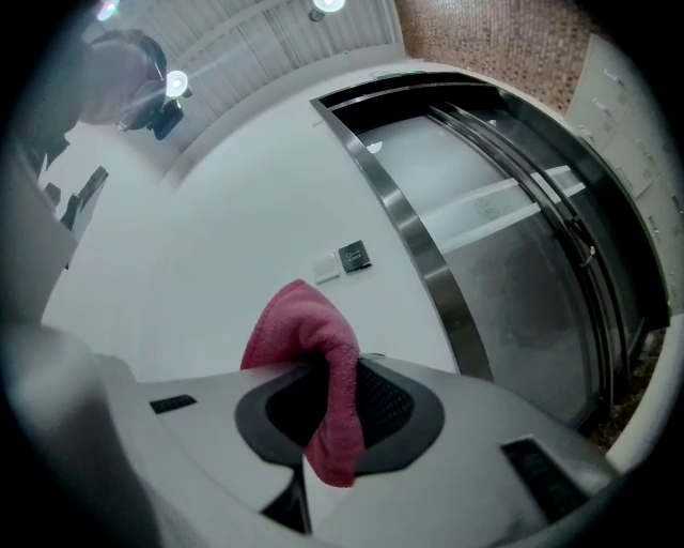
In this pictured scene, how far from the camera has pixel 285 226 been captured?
26.78 inches

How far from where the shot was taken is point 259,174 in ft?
3.137

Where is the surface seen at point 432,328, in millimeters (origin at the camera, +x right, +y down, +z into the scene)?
(234, 155, 375)

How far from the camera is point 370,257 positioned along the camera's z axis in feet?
1.670

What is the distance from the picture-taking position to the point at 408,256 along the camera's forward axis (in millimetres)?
475

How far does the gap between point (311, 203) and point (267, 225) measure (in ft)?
0.768

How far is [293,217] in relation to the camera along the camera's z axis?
2.264 ft

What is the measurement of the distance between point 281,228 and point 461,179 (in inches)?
41.15

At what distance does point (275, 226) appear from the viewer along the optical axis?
0.700m

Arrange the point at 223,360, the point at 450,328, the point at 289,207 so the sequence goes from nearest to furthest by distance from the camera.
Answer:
the point at 450,328, the point at 223,360, the point at 289,207

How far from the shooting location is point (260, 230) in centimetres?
71.7

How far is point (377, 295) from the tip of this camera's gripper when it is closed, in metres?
0.363

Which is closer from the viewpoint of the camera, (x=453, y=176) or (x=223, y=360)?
(x=223, y=360)

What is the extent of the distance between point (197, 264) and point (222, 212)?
385 mm

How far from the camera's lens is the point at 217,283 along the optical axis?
66.5 centimetres

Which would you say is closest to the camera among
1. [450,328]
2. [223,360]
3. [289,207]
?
[450,328]

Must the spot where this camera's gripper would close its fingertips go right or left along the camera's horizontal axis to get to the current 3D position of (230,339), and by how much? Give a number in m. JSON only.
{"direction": "left", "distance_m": 0.425}

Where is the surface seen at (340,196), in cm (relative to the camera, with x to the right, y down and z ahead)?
(-0.9, -31.5, 66.9)

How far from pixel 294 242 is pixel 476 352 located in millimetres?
695

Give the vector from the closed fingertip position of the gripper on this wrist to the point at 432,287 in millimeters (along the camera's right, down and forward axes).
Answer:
(251, -2, 298)

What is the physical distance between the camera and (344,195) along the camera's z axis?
0.665 metres

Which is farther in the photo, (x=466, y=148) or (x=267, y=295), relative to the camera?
(x=466, y=148)

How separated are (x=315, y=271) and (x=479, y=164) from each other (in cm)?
125.6

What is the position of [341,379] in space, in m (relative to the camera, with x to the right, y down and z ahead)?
(-0.001, 0.070, 0.091)

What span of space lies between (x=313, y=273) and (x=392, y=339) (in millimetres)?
322

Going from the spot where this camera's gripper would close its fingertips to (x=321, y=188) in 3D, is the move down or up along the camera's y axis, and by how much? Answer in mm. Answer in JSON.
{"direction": "up", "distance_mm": 433}

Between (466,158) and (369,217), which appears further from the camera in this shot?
(466,158)
